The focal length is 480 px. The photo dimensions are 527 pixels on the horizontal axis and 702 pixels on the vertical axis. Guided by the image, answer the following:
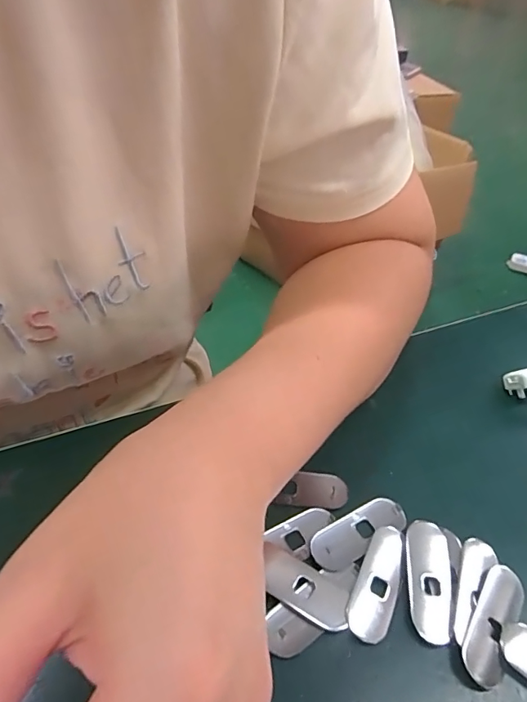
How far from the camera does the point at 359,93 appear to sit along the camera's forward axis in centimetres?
21.7

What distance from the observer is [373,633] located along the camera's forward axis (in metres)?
0.184

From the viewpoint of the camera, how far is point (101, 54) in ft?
0.570

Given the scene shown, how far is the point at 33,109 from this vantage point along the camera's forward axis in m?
0.175

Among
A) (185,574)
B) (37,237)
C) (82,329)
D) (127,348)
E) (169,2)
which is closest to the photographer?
(185,574)

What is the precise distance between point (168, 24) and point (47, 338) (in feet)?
0.439

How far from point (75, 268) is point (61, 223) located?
0.063 feet

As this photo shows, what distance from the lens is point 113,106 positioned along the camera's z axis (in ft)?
0.602

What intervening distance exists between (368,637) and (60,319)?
0.613 feet

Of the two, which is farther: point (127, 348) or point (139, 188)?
point (127, 348)

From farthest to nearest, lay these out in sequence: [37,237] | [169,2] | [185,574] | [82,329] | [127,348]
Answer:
[127,348] → [82,329] → [37,237] → [169,2] → [185,574]

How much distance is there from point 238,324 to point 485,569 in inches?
14.64

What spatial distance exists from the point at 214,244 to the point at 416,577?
0.640ft

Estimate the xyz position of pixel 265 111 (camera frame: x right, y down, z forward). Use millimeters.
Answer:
(1, -98, 206)

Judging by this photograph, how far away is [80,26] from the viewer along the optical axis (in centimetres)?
16.8

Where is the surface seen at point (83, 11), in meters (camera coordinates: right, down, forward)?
(-0.058, -0.110, 0.166)

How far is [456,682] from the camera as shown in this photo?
0.176 metres

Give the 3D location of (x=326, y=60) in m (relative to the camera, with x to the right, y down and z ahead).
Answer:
(0.026, -0.119, 0.206)

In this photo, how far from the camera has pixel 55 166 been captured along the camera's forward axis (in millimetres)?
186

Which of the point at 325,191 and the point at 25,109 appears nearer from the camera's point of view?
the point at 25,109

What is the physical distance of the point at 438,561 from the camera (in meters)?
0.206

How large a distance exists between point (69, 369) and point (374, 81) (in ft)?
0.646
